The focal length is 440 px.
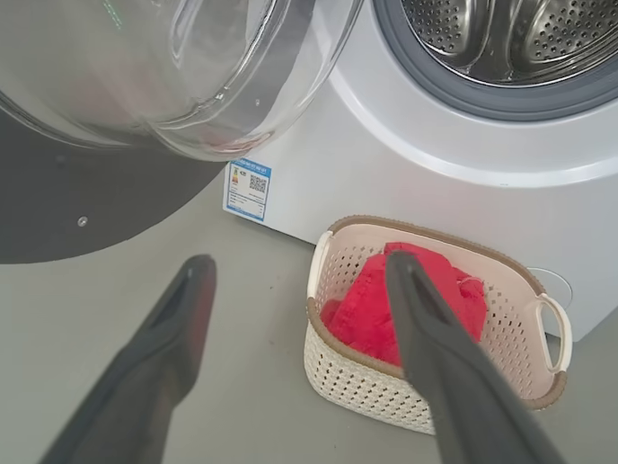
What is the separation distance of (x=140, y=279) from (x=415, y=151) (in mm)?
416

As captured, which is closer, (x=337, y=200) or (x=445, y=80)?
(x=445, y=80)

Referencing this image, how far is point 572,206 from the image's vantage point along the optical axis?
534 mm

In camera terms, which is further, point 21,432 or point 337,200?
point 337,200

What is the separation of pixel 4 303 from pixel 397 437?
0.52 m

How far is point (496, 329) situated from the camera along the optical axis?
2.092 ft

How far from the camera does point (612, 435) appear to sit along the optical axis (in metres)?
0.63

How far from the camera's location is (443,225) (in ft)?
2.04

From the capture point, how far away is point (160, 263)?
63.0cm

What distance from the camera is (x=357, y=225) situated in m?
0.60

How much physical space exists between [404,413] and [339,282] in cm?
18.9

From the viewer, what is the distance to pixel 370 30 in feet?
1.70

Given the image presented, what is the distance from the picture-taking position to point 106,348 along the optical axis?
0.53 m

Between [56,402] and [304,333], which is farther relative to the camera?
[304,333]

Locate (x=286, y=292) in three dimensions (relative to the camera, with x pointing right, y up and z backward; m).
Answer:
(-0.035, -0.091, -0.655)

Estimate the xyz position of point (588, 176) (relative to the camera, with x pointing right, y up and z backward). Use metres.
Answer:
(0.331, 0.065, -0.514)

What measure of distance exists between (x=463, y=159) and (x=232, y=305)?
370 millimetres

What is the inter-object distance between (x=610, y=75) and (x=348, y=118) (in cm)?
29.9

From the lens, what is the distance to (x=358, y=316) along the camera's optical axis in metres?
0.55

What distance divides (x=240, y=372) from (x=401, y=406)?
0.20 meters

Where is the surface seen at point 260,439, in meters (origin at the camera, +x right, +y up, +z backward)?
(-0.056, -0.239, -0.502)
